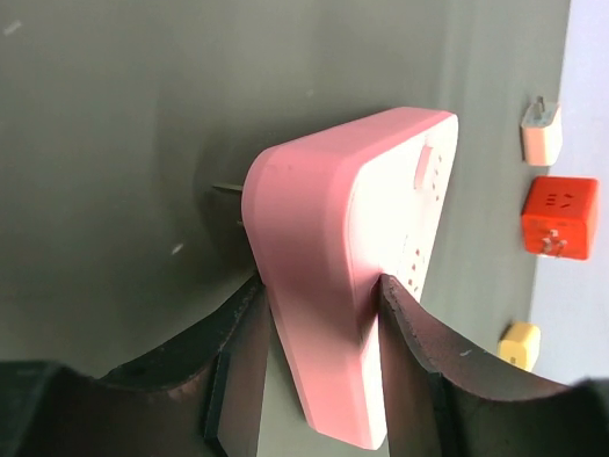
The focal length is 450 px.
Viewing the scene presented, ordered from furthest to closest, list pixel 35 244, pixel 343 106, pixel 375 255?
pixel 343 106
pixel 375 255
pixel 35 244

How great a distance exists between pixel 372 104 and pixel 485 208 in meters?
0.187

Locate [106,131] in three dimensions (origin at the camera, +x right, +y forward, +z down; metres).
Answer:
(-0.050, 0.115, -0.024)

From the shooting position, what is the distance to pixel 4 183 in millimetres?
99

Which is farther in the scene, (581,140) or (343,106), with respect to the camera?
(581,140)

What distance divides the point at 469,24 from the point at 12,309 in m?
0.293

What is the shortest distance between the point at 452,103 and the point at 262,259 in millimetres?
206

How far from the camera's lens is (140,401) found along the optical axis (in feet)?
0.161

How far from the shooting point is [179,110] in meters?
0.131

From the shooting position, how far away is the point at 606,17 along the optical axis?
1.737 ft

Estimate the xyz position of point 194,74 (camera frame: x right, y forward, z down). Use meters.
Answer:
(-0.032, 0.133, -0.045)

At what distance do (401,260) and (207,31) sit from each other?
0.099 meters

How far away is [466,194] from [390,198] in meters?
0.203

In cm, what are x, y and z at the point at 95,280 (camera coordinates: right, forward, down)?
(-5.4, 11.8, 1.3)

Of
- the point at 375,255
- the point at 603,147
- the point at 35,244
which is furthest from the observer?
the point at 603,147

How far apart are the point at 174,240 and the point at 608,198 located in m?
0.561

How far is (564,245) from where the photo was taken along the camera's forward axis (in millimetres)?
437

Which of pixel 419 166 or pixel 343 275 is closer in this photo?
pixel 343 275

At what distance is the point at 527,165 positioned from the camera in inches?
17.21

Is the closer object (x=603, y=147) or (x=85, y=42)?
(x=85, y=42)

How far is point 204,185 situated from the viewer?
0.462 ft

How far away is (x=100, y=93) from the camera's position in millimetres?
113

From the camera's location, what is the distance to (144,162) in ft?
0.409
